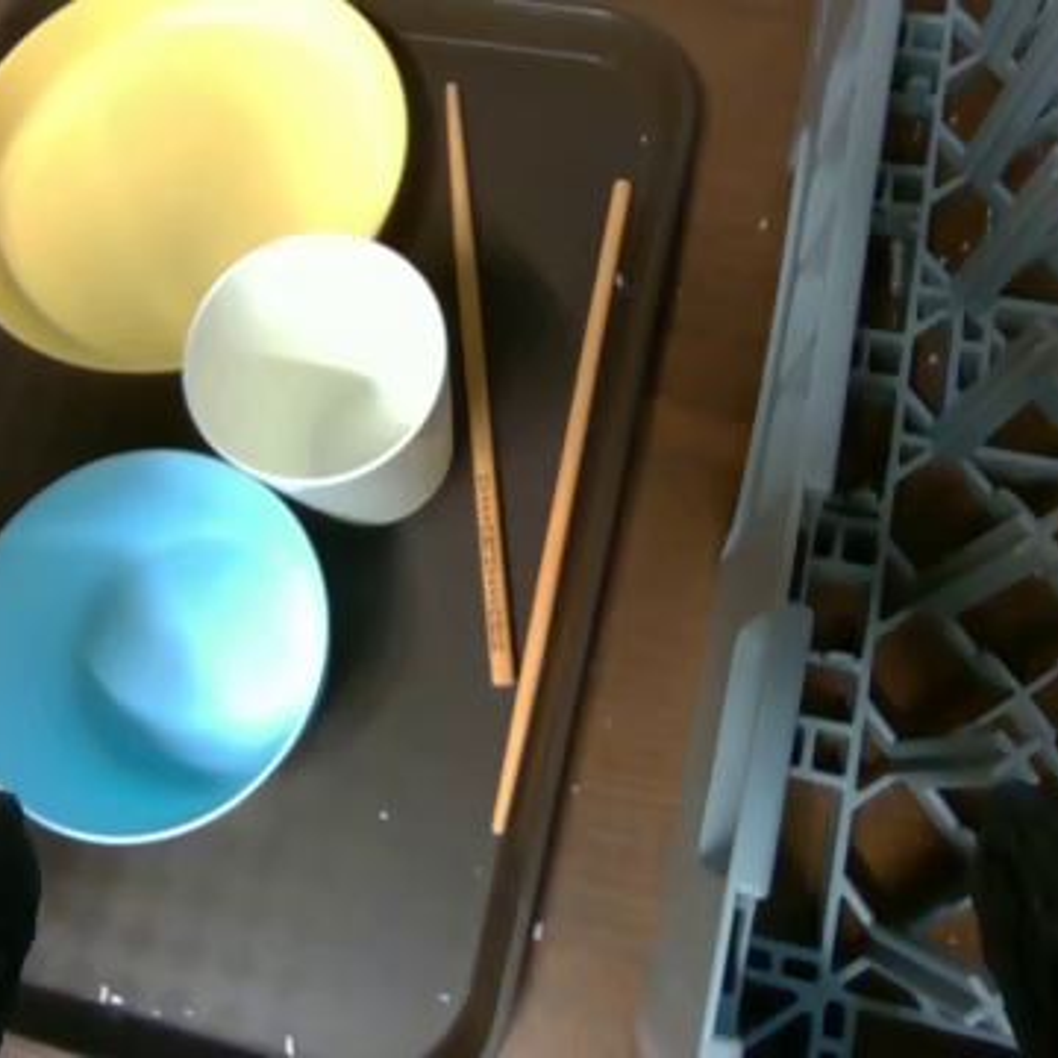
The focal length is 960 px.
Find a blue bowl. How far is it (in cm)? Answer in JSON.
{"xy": [145, 618], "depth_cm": 33.7}
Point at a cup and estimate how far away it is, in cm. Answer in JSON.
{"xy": [312, 380], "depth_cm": 33.5}
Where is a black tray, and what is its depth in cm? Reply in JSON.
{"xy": [321, 927], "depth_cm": 30.7}
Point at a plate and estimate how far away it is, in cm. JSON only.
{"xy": [183, 133], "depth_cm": 39.1}
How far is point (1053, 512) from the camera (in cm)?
30.3
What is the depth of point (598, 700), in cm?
31.9
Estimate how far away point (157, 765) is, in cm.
32.2
